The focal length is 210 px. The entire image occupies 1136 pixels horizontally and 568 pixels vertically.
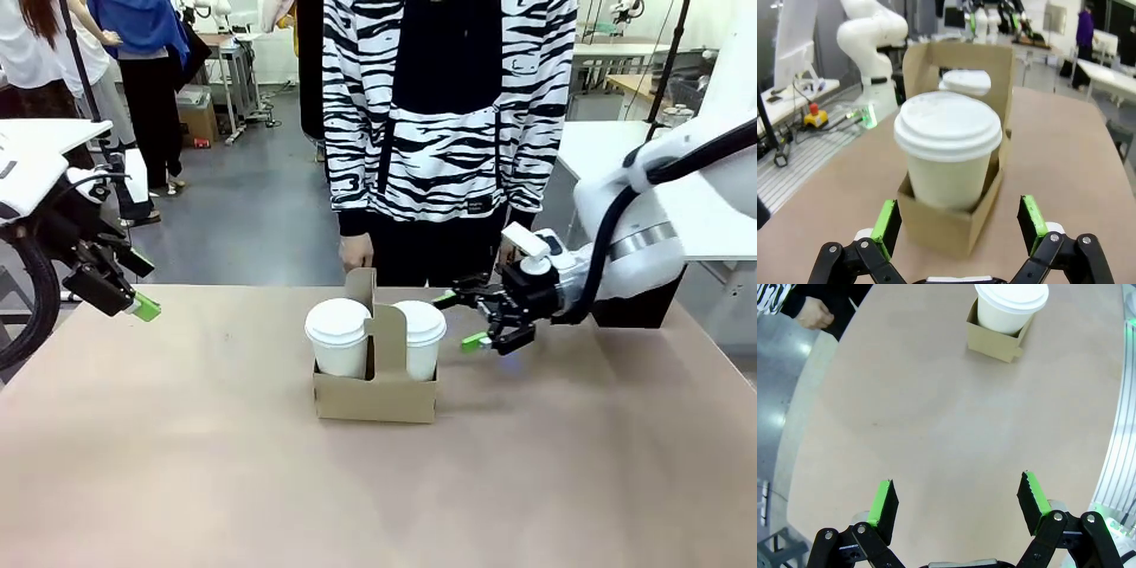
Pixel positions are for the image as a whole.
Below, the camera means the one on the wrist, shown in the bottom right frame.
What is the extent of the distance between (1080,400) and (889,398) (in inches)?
13.99

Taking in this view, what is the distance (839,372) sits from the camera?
41.2 centimetres

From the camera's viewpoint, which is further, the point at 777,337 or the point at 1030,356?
the point at 777,337

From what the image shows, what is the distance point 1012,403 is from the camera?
35.9 centimetres

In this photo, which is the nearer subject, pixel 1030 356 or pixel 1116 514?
pixel 1030 356

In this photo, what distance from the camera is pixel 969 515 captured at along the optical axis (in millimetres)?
349

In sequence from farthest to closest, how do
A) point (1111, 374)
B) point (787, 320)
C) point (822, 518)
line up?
point (787, 320) → point (822, 518) → point (1111, 374)

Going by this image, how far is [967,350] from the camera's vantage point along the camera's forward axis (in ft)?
1.24

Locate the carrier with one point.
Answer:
(993, 339)

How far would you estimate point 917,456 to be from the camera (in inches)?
14.63

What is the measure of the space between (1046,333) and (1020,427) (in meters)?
0.20

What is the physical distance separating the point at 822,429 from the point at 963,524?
0.34 metres

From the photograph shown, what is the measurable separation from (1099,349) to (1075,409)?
0.505 ft

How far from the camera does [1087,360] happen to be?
34.6 cm

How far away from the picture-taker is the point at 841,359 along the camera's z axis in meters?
0.41

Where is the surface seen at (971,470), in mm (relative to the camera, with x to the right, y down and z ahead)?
(42, 69, 357)

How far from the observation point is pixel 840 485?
1.270 ft

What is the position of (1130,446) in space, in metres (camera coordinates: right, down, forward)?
(0.513, 0.048, 0.437)
